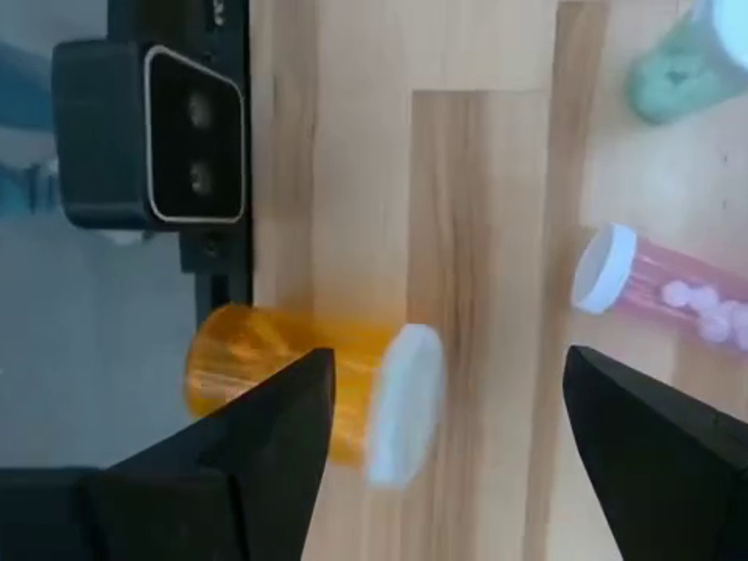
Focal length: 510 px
How much farther forward along the gripper's axis is the orange medicine bottle at x=246, y=351 than the fingertips? Reply in plain English. 4.2 centimetres along the approach axis.
How much approach distance remains between the fingertips and the pink bottle at x=712, y=309? Reply in plain English. The pink bottle at x=712, y=309: 4.2 centimetres.
Identify whether the pink bottle at x=712, y=309 is left or right of the gripper in the image. Reply in plain English. The pink bottle at x=712, y=309? right.
In order to align with the orange medicine bottle at x=246, y=351, should the arm translate left or right? Reply in plain English. Hmm, left.
